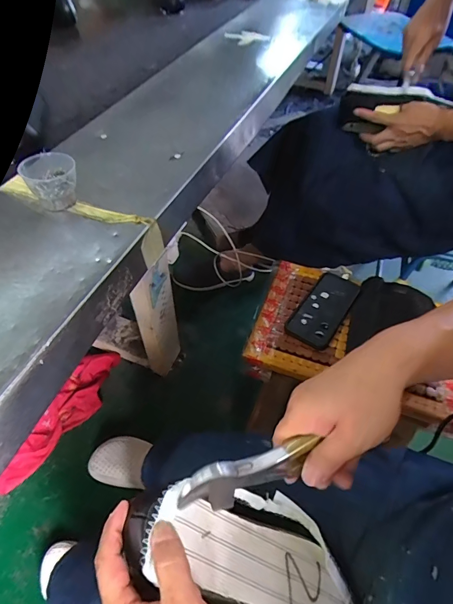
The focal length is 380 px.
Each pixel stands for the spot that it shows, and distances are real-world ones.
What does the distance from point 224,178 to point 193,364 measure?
35.73 inches

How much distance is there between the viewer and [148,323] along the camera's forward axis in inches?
34.86

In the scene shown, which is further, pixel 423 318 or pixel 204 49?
pixel 204 49

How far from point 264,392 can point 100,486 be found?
502 millimetres

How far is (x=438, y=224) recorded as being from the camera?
2.771 ft

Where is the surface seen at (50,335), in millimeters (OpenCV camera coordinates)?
(-168, 32, 364)

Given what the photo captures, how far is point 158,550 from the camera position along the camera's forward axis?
282 mm

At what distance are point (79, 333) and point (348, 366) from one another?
264mm

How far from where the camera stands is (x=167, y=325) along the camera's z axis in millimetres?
964

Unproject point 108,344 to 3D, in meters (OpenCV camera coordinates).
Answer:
(-0.341, 0.124, 1.094)

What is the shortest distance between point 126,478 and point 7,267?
0.675 m

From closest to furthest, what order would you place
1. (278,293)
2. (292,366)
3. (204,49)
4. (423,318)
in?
(423,318)
(292,366)
(278,293)
(204,49)

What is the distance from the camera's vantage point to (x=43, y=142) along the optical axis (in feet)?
2.066

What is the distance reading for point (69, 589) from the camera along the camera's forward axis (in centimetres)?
40.3

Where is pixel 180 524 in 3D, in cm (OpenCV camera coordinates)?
(-3.8, 18.0, 30.9)

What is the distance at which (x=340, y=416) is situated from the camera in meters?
0.289

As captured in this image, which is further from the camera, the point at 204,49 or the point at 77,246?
the point at 204,49

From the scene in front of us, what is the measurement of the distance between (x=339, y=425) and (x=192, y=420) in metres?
0.862

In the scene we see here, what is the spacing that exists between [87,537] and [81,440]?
0.233 meters

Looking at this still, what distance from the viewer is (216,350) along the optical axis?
3.767ft

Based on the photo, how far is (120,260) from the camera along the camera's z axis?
0.432m

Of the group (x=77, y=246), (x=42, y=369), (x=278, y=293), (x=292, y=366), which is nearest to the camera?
(x=42, y=369)
